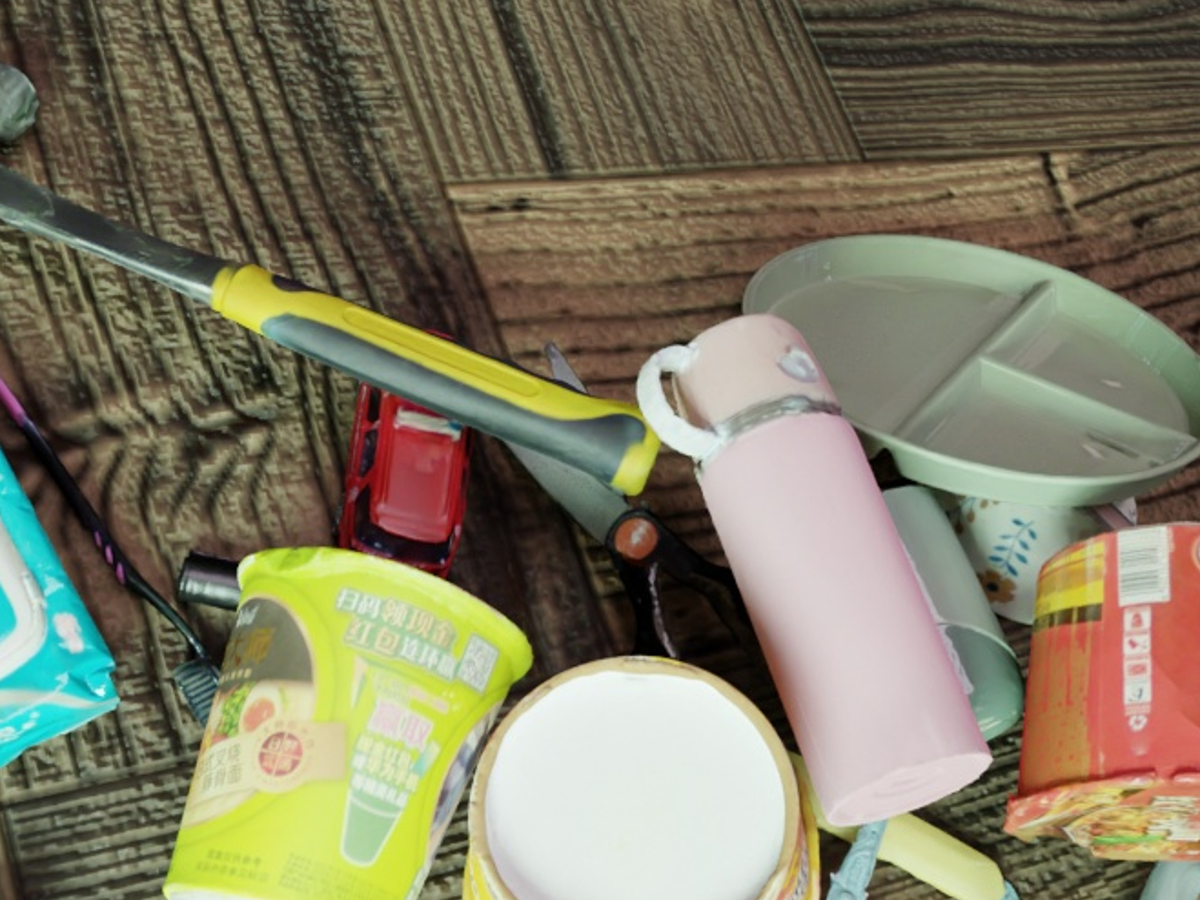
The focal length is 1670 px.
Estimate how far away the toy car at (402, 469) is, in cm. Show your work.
Opposite edges: (418, 404), (396, 561)
Real size ≈ 6.6 cm
Size in the image = sqrt((418 - 396)^2 + (561 - 404)^2) = 159 px
Depth = focal length * real size / size in the image = 1670 * 6.6 / 159 = 69.3 cm
